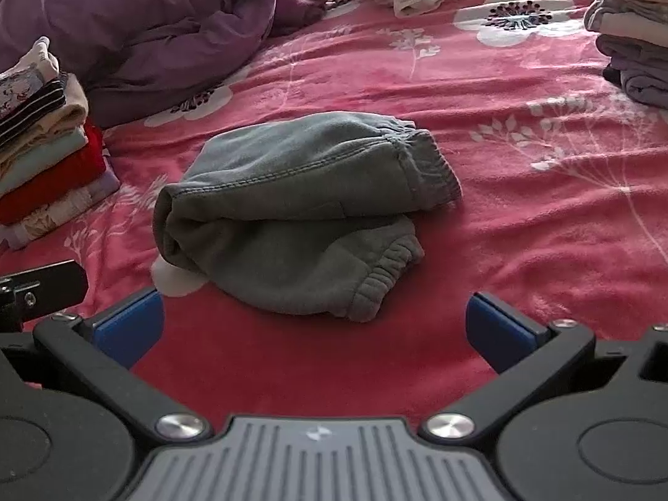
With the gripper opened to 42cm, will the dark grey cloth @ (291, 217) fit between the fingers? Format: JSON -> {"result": true}
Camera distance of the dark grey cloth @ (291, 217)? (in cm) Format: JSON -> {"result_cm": 39.0}
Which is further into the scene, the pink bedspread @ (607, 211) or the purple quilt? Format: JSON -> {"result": "purple quilt"}
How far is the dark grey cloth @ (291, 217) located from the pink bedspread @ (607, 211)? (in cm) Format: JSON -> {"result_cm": 27.3}
